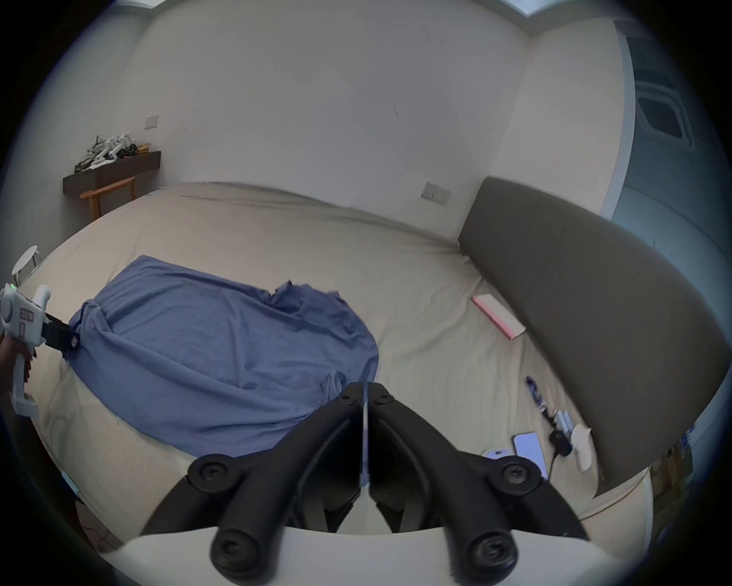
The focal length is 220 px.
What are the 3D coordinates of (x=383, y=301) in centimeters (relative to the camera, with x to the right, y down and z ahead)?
(4.6, 2.0, 56.0)

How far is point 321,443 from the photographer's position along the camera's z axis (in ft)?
0.21

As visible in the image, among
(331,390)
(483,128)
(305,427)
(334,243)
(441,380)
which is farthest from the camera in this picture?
(483,128)

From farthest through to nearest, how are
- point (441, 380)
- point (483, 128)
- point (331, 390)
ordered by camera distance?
point (483, 128)
point (441, 380)
point (331, 390)

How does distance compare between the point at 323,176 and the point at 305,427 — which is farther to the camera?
the point at 323,176

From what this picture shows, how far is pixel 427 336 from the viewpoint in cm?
49.4

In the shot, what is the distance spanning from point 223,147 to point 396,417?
5.221 ft

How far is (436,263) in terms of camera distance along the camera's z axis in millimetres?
912

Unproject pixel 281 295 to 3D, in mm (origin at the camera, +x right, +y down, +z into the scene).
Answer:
(-170, 4, 412)

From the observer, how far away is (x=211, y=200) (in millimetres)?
821

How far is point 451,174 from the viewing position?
1122mm

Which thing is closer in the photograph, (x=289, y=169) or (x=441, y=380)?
(x=441, y=380)

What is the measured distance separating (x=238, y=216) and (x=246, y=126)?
0.72 m

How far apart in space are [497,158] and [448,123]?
0.38 metres

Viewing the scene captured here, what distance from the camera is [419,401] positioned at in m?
0.35

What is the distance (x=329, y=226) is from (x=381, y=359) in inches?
26.77

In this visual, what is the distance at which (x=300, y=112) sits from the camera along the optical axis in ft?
2.95

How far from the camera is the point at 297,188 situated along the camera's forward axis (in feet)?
3.82

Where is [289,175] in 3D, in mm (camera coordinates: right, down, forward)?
(-455, -701, 1117)

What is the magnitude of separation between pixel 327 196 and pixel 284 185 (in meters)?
0.28

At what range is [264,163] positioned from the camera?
1.06 metres

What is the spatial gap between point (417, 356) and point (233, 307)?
0.39 metres

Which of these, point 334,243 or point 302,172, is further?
point 302,172
